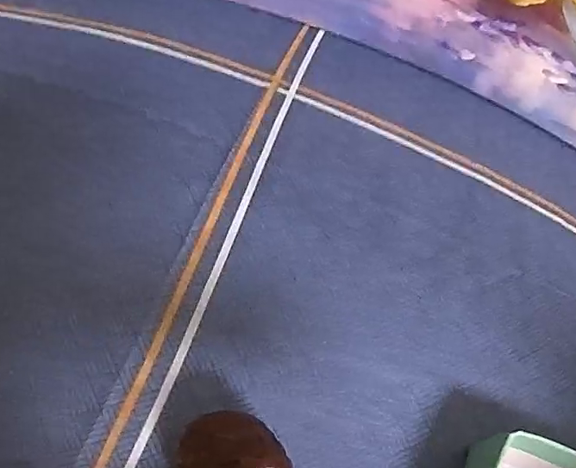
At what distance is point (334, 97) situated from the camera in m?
0.27

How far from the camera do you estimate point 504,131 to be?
298mm

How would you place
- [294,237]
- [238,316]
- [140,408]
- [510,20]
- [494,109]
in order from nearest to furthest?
[140,408], [238,316], [294,237], [510,20], [494,109]

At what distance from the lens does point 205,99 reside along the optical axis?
25.3cm

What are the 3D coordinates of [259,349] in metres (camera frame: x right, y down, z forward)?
(-0.010, 0.043, 0.193)

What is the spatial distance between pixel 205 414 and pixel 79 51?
0.20m

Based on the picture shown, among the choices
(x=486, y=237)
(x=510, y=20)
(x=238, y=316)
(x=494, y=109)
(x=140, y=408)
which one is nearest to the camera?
(x=140, y=408)

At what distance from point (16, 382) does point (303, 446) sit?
0.353 ft

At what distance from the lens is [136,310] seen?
190 millimetres

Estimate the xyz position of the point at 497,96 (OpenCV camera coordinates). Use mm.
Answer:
(133, -89, 307)

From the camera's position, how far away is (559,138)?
31.0cm

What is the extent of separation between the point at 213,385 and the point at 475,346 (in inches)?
4.45

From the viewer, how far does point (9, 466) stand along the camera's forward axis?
0.15m

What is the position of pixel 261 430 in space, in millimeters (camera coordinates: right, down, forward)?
(-7, 59, 151)

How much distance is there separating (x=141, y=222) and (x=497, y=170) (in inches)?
7.48

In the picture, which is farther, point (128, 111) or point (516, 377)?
point (128, 111)

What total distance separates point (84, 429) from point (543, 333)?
0.20 m

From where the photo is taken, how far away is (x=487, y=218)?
0.832ft

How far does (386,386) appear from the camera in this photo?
0.646 ft

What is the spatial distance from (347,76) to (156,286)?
165 millimetres

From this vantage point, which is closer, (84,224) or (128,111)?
(84,224)

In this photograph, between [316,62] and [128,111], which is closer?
[128,111]

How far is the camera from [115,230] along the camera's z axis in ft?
0.67
